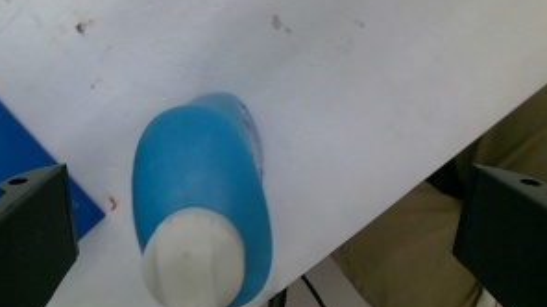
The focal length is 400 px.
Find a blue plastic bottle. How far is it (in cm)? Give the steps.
Location: (200, 206)
Opposite edges: (135, 223), (265, 205)
Apparent size = √((265 − 135)² + (223 − 205)²) = 131 px
Physical size ≈ 4.9 cm
Depth = focal length × physical size / apparent size = 400 × 4.9 / 131 = 15.0 cm
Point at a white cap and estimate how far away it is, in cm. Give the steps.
Location: (193, 257)
Opposite edges: (164, 305), (227, 220)
Apparent size = √((227 − 164)² + (305 − 220)²) = 106 px
Physical size ≈ 3.2 cm
Depth = focal length × physical size / apparent size = 400 × 3.2 / 106 = 12.1 cm
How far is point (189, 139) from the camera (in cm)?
14.9
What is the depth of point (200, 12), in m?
0.29
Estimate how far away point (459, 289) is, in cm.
43.2
